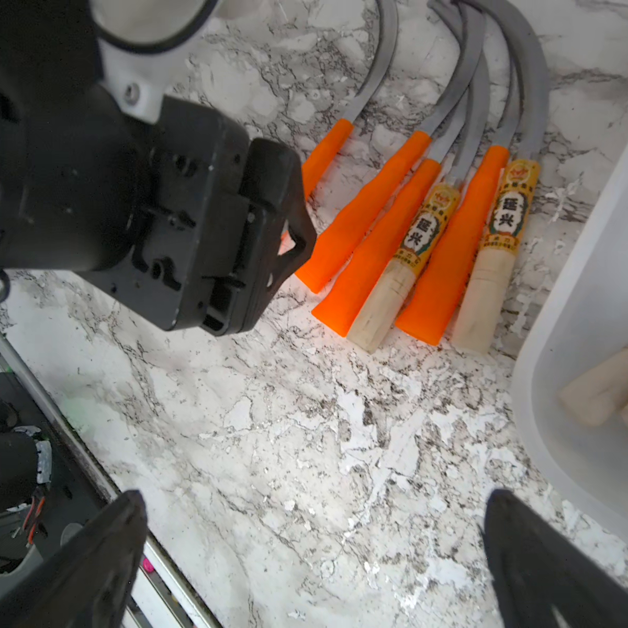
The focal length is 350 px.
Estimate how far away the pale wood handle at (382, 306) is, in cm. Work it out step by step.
Real size ≈ 6.2 cm
Endpoints: (360, 346), (405, 265)
Size in pixels = √((405 − 360)² + (346 − 265)²) = 93 px
Depth = focal length × real size ÷ size in pixels = 350 × 6.2 ÷ 93 = 23.3 cm
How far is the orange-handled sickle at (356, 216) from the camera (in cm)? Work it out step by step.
Real size ≈ 14.5 cm
Endpoints: (306, 285), (419, 130)
Size in pixels = √((419 − 306)² + (285 − 130)²) = 192 px
Depth = focal length × real size ÷ size in pixels = 350 × 14.5 ÷ 192 = 26.4 cm
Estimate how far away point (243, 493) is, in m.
0.28
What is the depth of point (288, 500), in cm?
26.7
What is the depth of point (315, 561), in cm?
25.3
